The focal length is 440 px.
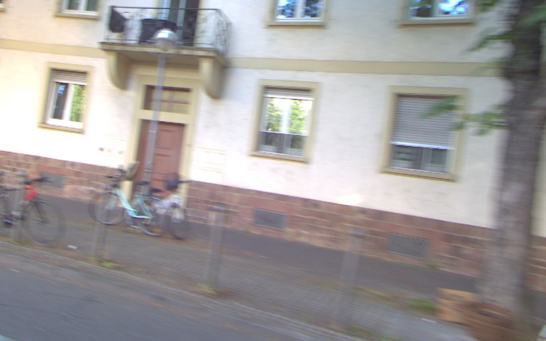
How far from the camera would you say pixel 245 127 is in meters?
10.6

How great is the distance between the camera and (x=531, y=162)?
550 cm

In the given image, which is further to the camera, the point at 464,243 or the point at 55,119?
the point at 55,119

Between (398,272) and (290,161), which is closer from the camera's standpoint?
(398,272)

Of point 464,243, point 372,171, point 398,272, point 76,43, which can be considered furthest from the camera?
point 76,43

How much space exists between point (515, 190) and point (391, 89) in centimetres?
443

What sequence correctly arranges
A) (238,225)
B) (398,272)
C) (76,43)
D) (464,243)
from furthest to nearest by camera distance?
1. (76,43)
2. (238,225)
3. (464,243)
4. (398,272)

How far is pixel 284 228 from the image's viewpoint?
33.4 ft

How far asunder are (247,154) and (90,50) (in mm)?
5300

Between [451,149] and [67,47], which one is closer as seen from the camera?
[451,149]

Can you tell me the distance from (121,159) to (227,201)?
321cm

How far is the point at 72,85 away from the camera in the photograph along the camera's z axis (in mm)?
11879

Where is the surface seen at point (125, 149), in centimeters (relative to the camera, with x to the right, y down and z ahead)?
(-392, -55, 1134)

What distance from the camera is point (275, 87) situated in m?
10.4

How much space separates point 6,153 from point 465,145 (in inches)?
456

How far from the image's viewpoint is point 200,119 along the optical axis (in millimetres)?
10959

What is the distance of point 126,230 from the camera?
8329 mm

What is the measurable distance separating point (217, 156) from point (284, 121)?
183cm

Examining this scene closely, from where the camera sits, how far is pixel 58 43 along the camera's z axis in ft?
38.5

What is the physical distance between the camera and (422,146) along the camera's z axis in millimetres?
9466

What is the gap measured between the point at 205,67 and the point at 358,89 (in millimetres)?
3488

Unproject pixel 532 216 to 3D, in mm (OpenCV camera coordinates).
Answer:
(3022, 520, 5500)

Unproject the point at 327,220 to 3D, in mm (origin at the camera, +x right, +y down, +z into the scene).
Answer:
(1175, 1067, 9854)
